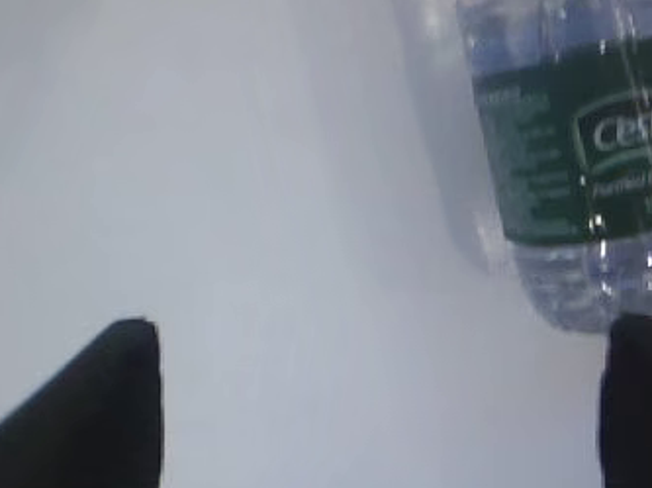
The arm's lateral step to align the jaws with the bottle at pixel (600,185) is 6 cm to the right.
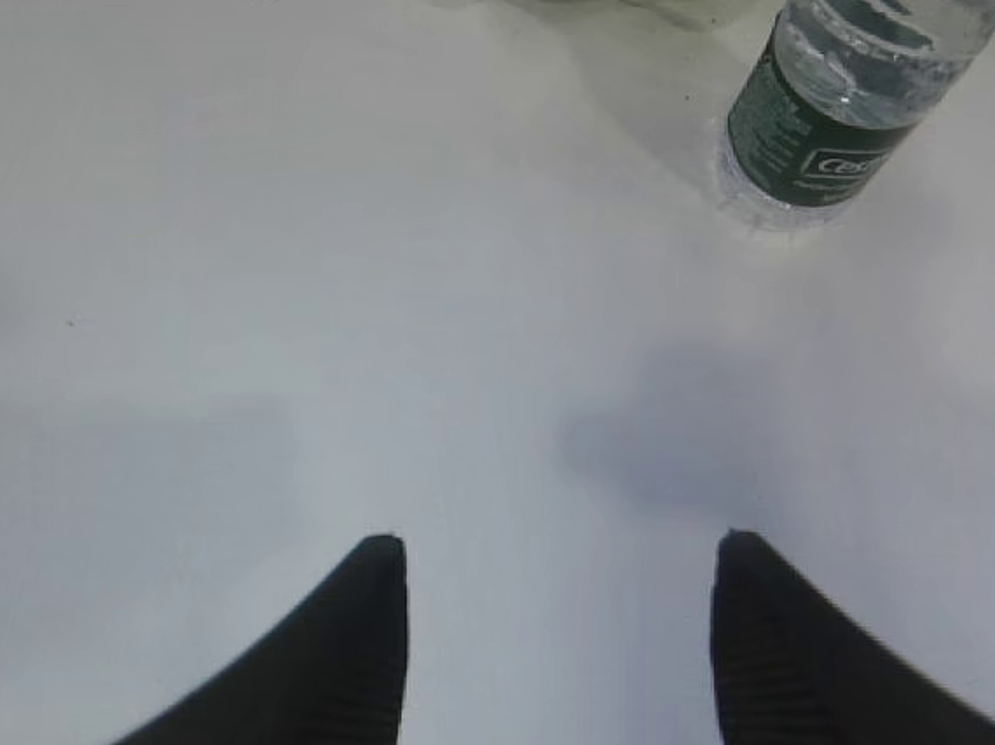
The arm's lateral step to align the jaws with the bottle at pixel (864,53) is 9 cm to the right.
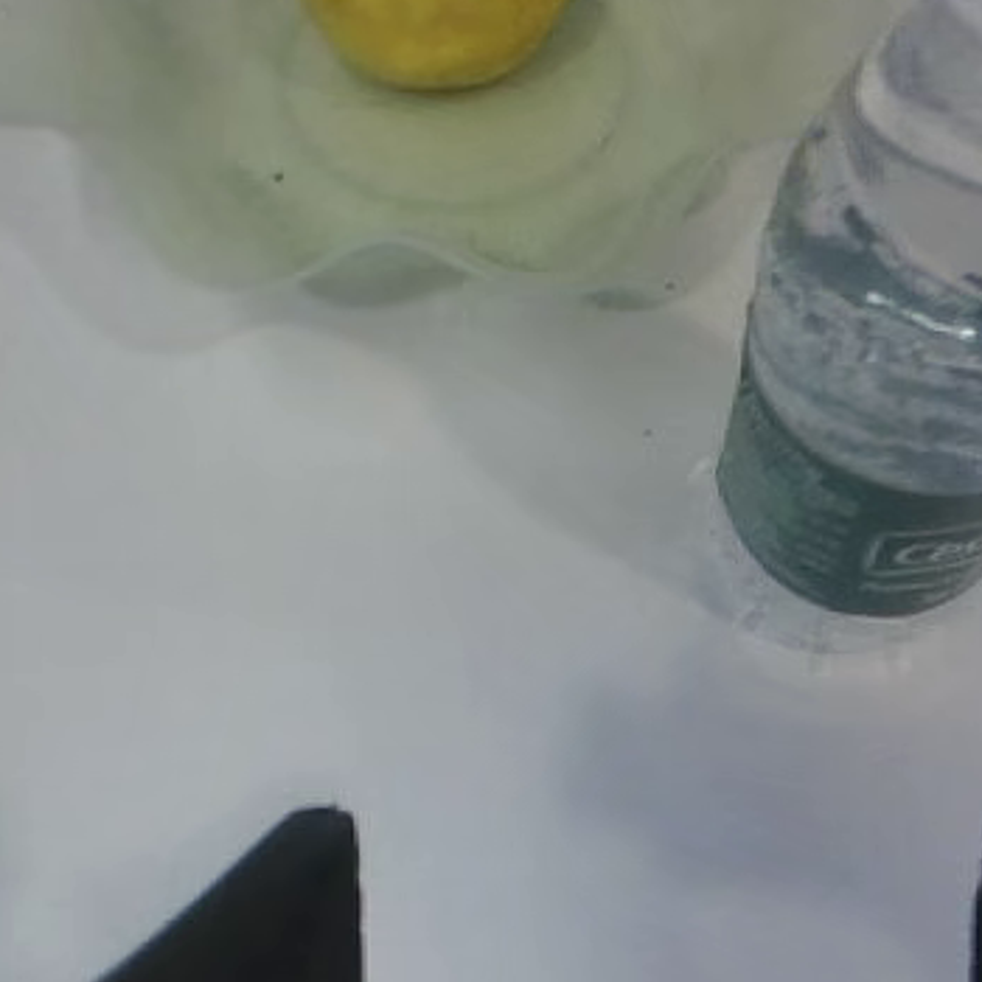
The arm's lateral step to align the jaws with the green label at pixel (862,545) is 4 cm to the right.
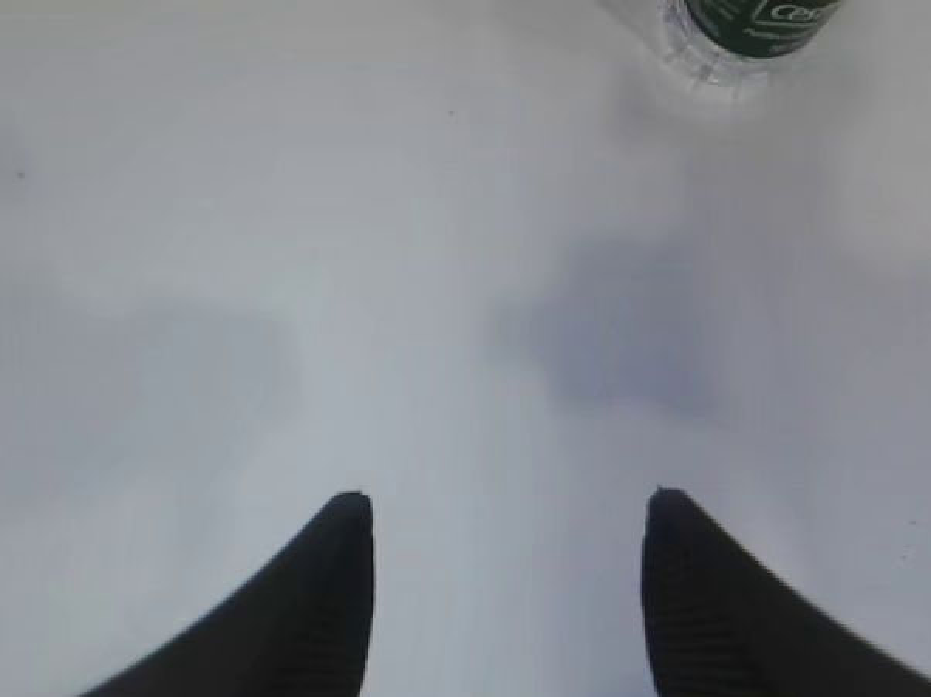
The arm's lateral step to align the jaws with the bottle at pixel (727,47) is 8 cm to the right.
